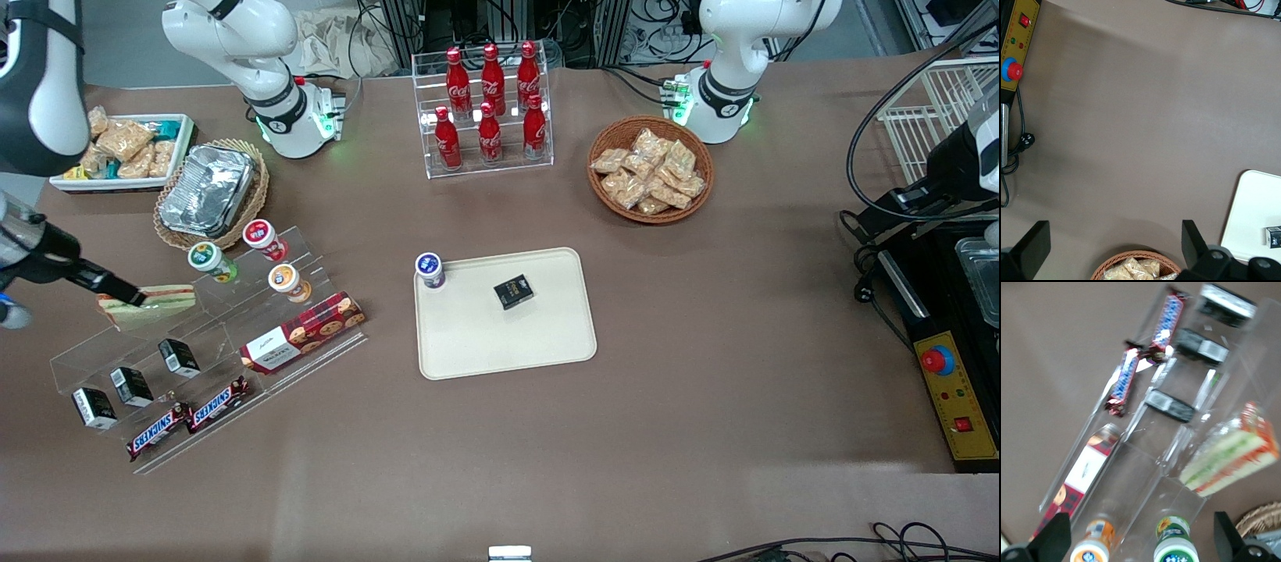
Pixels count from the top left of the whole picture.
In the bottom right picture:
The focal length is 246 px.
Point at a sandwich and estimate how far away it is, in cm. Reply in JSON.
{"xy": [1231, 456], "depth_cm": 27.5}
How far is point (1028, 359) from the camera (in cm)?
48.8
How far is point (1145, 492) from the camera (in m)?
0.52
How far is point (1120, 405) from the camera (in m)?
0.45
